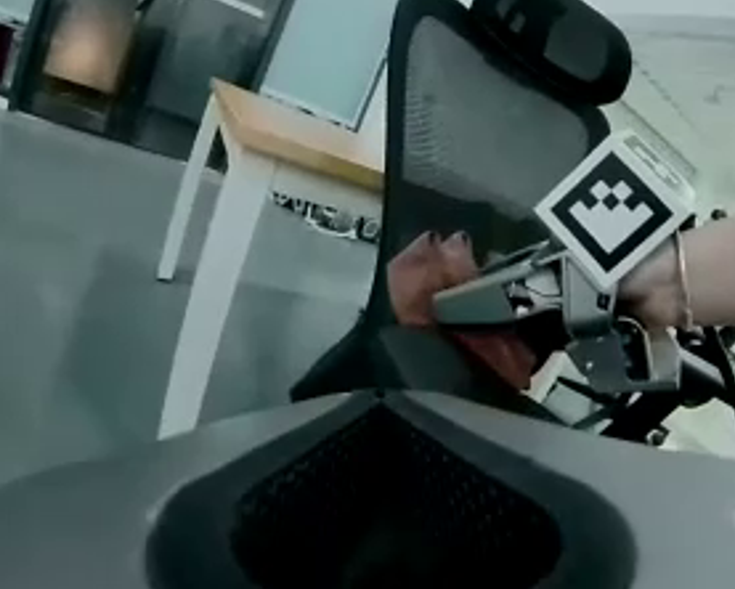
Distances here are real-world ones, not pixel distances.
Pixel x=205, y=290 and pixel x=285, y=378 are 0.798 meters apart.
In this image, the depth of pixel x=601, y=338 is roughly 0.232 meters.
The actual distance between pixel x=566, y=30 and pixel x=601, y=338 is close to 0.509 meters.
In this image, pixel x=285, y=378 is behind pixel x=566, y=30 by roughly 0.793 meters.
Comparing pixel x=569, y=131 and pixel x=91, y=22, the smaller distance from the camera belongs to pixel x=569, y=131.
